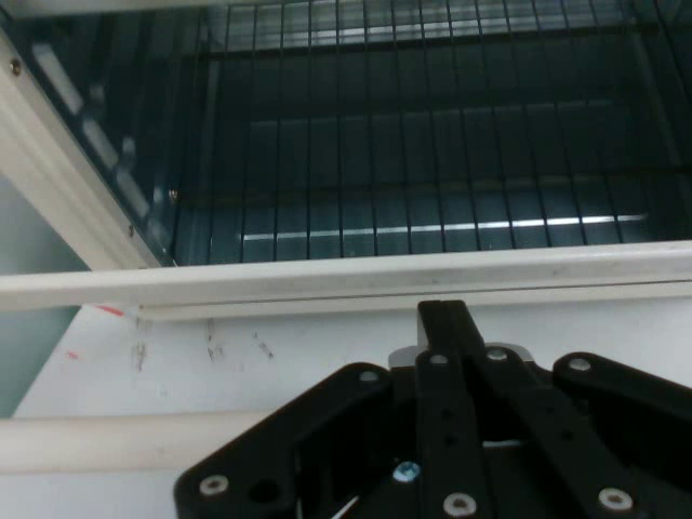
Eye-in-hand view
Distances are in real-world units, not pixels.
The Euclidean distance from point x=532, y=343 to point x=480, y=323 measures 3.7 centimeters.
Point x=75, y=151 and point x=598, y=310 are 35.4 centimeters apart.
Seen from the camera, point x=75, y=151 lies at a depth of 30.7 centimeters.
